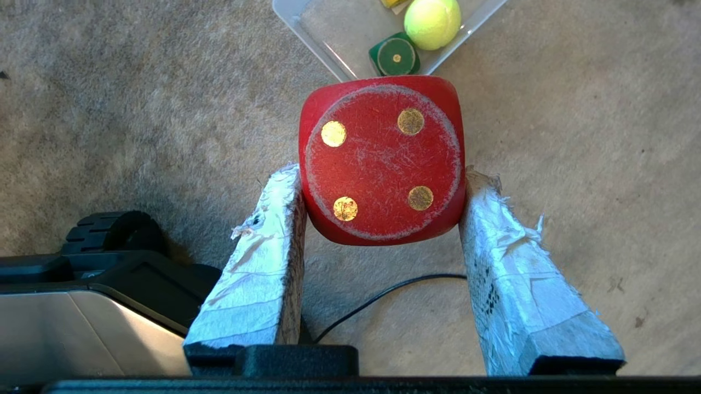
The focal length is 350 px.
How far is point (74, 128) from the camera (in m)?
0.496
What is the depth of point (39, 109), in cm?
48.9
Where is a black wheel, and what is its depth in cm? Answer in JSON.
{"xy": [108, 231], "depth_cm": 42.7}
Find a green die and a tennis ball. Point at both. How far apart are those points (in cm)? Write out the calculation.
Green die: at (392, 53), depth ≈ 41.3 cm
Tennis ball: at (431, 18), depth ≈ 39.5 cm
Difference across the image ≈ 5.4 cm
Depth difference = 41.3 - 39.5 = 1.8 cm
Total distance = √(difference across the image² + depth difference²) = √(5.4² + 1.8²) = 5.7 cm
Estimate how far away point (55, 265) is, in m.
0.350
